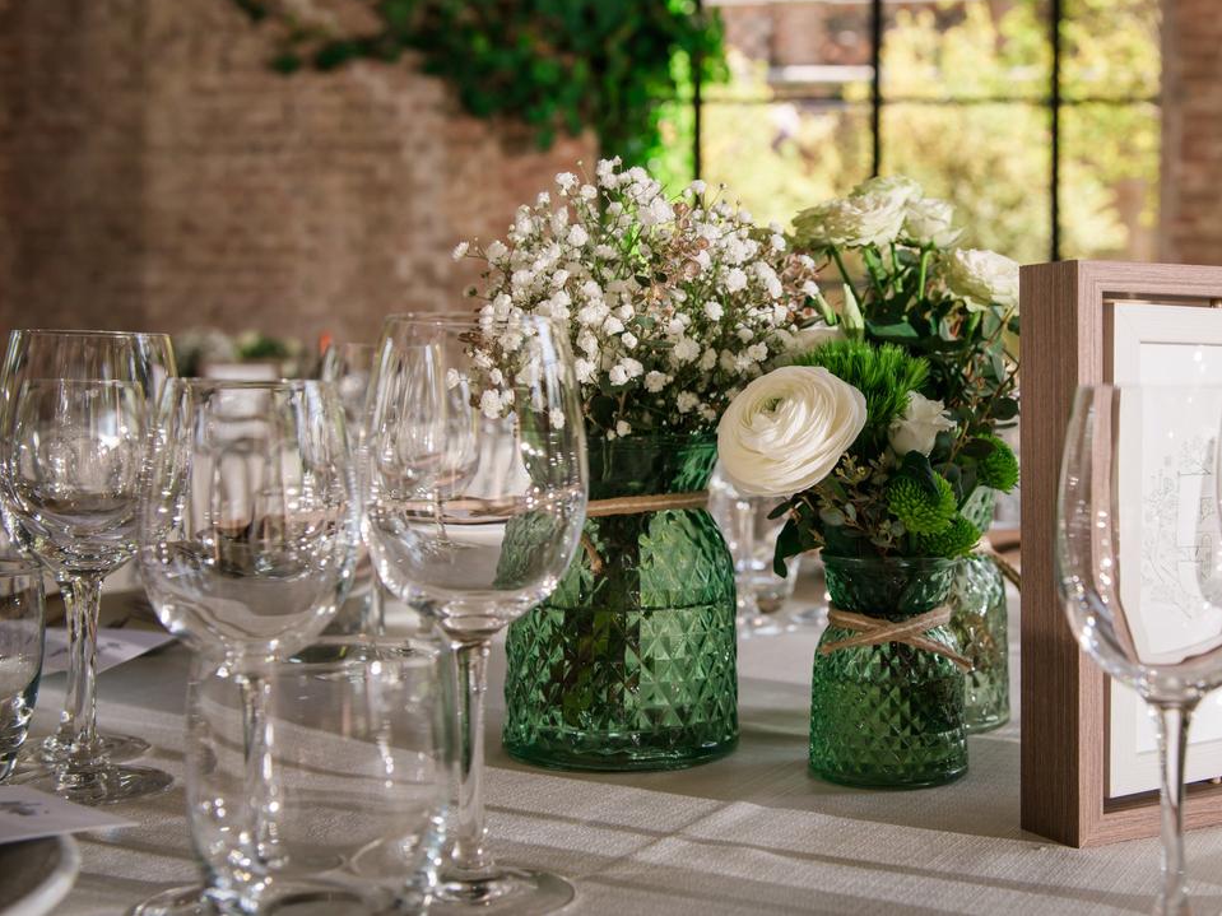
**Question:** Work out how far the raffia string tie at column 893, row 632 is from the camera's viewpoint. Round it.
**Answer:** 0.87 metres

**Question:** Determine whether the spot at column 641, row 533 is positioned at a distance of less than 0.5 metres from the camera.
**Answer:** No

